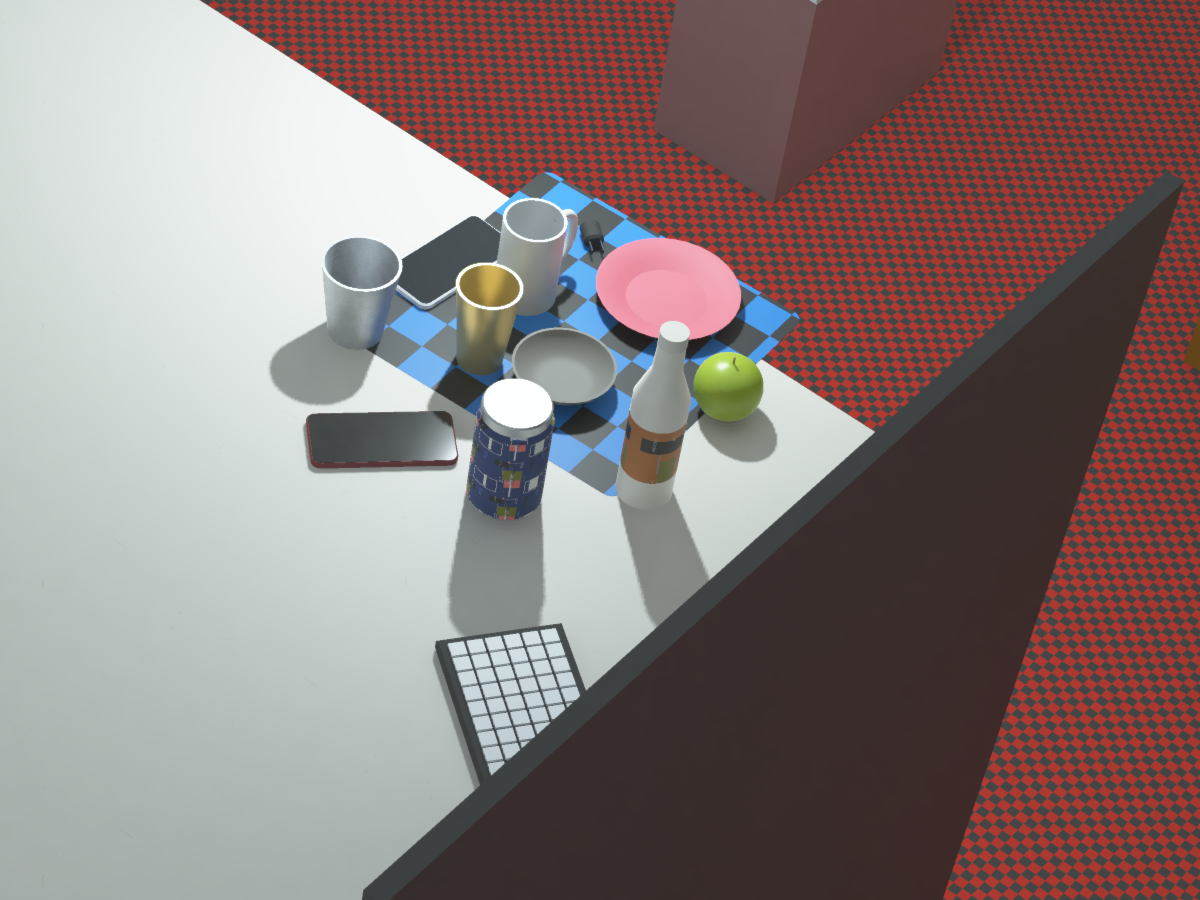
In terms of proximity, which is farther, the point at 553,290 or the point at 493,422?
the point at 553,290

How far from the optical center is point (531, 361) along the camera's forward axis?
3.574 meters

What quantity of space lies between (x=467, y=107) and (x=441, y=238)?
1399mm

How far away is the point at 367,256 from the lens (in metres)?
3.557

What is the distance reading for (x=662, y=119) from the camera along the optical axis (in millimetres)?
5047

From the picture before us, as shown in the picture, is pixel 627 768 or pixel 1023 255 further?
pixel 1023 255

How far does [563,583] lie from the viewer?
3.373 meters

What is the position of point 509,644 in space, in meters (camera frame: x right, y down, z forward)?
(-0.089, 0.192, 3.286)

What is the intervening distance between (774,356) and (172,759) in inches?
70.49

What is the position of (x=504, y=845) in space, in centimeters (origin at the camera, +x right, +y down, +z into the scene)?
(-7.4, 30.8, 259.4)

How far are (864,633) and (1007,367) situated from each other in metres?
0.287

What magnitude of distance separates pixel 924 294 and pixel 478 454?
165.7cm

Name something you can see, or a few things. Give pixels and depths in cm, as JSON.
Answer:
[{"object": "mug", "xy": [536, 249], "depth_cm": 356.4}, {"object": "plate", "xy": [668, 287], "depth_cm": 368.8}]

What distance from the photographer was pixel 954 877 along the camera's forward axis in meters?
4.162

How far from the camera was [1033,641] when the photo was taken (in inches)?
175.29

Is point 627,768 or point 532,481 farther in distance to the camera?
point 532,481

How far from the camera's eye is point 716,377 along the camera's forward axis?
11.535 ft

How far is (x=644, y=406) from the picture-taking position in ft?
11.021
